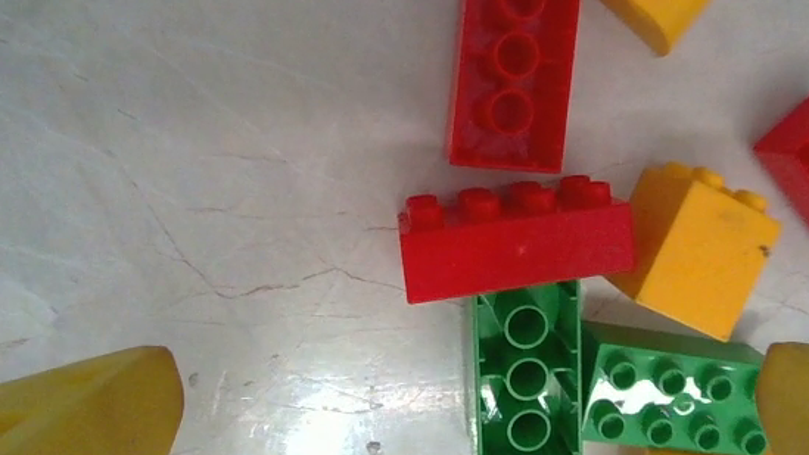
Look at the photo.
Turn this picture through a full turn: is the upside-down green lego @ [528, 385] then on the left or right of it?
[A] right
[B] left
A
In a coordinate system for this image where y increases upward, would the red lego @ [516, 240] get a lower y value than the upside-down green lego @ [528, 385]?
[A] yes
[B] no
B
